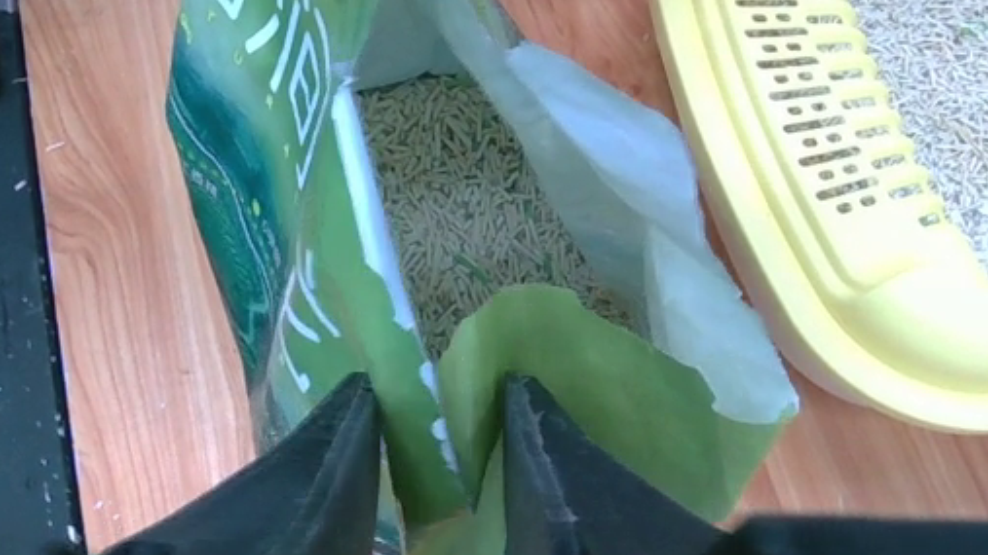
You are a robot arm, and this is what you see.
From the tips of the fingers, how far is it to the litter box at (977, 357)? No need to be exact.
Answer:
0.20 m
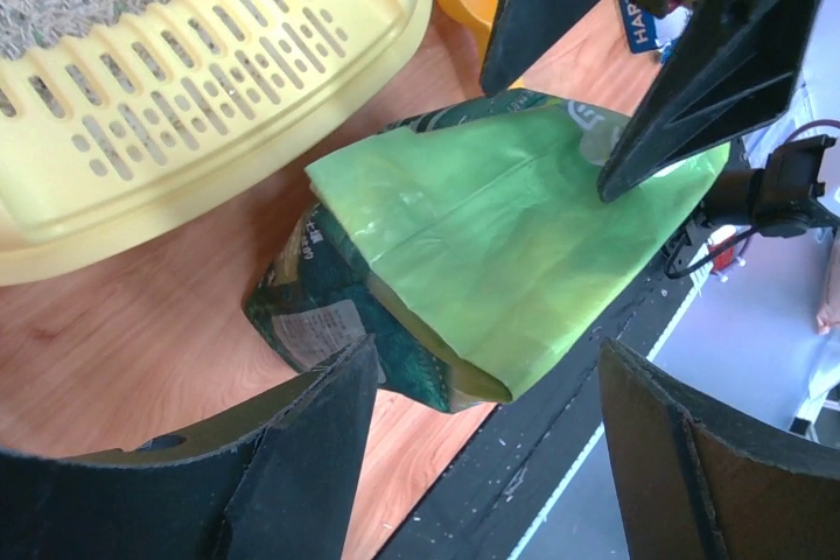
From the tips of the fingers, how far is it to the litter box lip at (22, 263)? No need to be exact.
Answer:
0.17 m
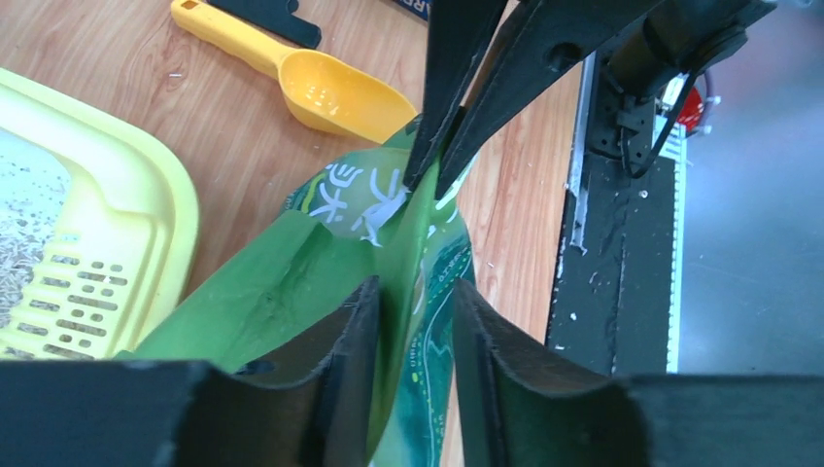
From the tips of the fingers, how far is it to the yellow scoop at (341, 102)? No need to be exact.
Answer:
0.25 m
